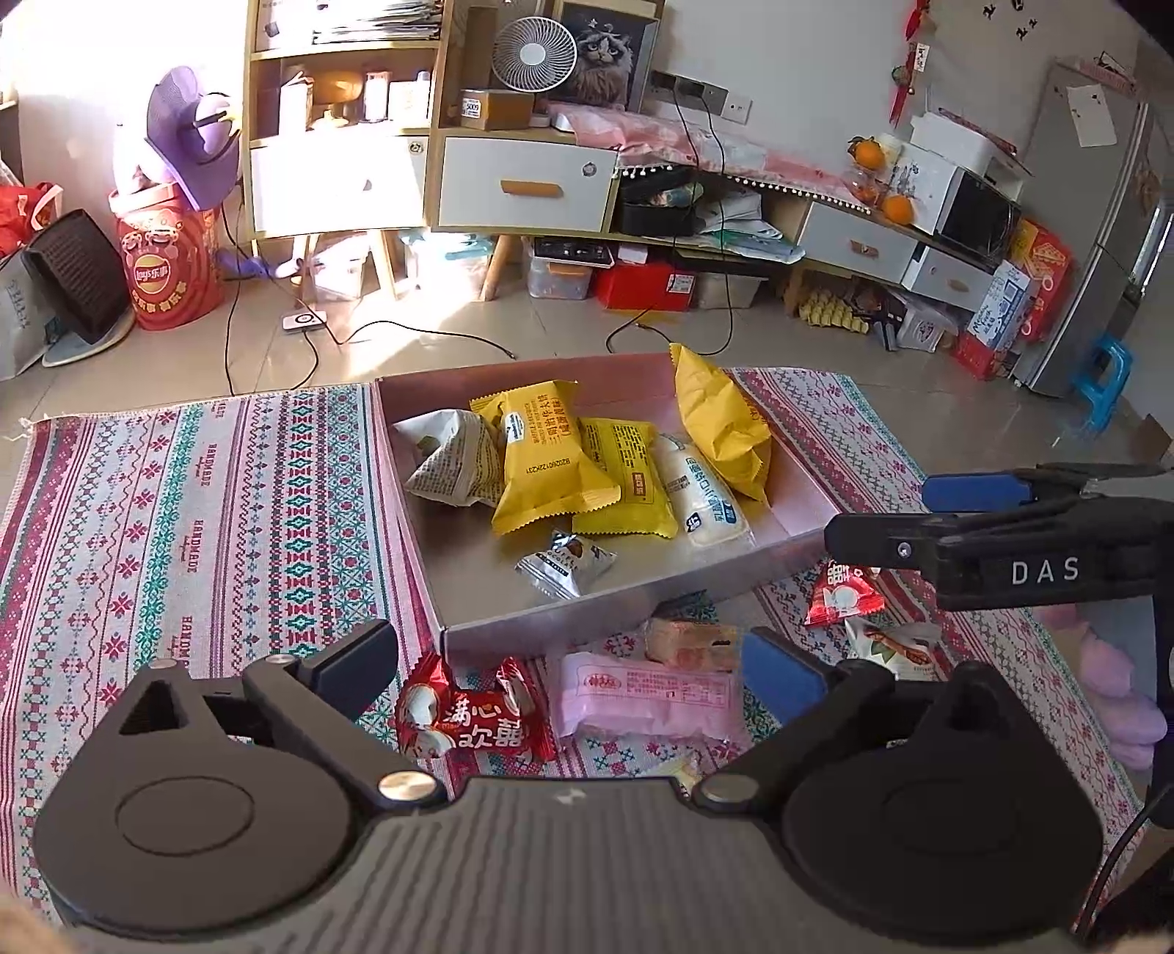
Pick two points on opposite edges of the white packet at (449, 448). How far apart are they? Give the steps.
Physical span ≈ 5.8 cm
Opposite edges: (443, 409), (458, 506)
Apparent span = √((458 - 443)² + (506 - 409)²) = 98 px
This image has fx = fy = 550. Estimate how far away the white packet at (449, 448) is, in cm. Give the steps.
Distance = focal length · physical span / apparent span = 550 · 5.8 / 98 = 32.6 cm
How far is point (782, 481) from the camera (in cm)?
36.2
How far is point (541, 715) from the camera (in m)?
0.231
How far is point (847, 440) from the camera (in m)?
0.470
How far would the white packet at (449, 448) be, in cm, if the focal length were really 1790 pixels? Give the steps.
Distance = focal length · physical span / apparent span = 1790 · 5.8 / 98 = 105.9 cm
